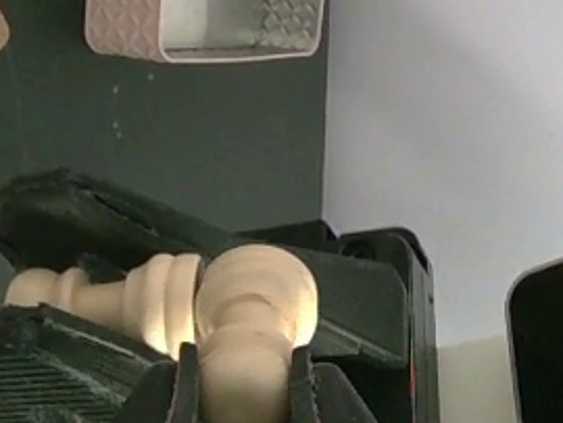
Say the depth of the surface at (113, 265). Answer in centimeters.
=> Around 11.7 centimeters.
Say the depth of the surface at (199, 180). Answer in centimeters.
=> Around 54.0 centimeters.
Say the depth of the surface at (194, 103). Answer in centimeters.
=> Around 51.6 centimeters.
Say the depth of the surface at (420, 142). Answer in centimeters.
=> Around 70.5 centimeters.
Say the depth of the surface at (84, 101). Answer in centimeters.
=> Around 42.9 centimeters.
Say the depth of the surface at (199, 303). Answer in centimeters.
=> Around 10.9 centimeters.
